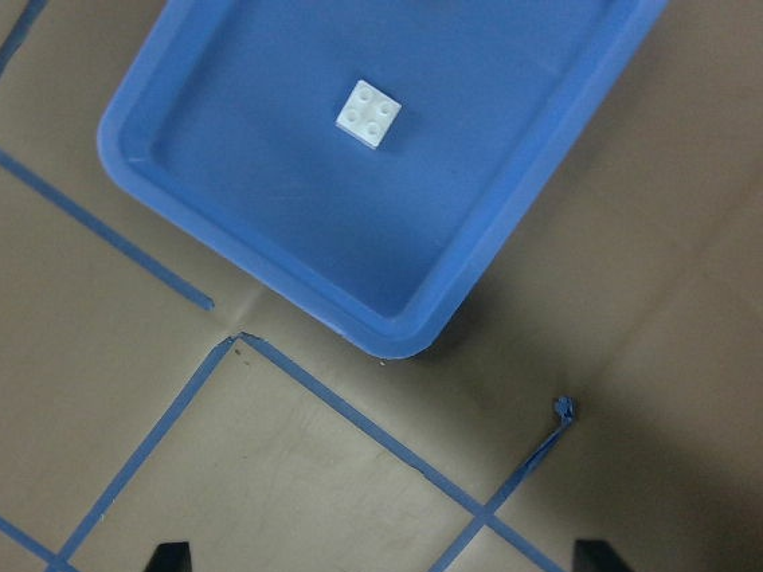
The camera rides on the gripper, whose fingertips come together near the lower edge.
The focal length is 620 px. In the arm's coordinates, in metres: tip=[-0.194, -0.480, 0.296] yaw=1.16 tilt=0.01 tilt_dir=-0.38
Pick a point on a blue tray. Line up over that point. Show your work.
Blue tray: at (220, 134)
Where the gripper would land: (356, 352)
Gap right in the image ~ -0.092 m
Gap up in the image ~ 0.159 m
Image right, in the arm's axes = (cos(yaw), sin(yaw)) = (cos(1.16), sin(1.16)) = (0.399, 0.917)
Image up, in the arm's axes = (-sin(yaw), cos(yaw)) = (-0.917, 0.399)
Move = gap right * image right + gap up * image up = -0.092 * (0.399, 0.917) + 0.159 * (-0.917, 0.399) = (-0.183, -0.021) m
New position = tip + move = (-0.194, -0.480) + (-0.183, -0.021) = (-0.377, -0.501) m
Length of the move = sqrt((-0.183)**2 + (-0.021)**2) = 0.184 m
Already lined up (within 0.02 m)? 0.184 >= 0.02, so no
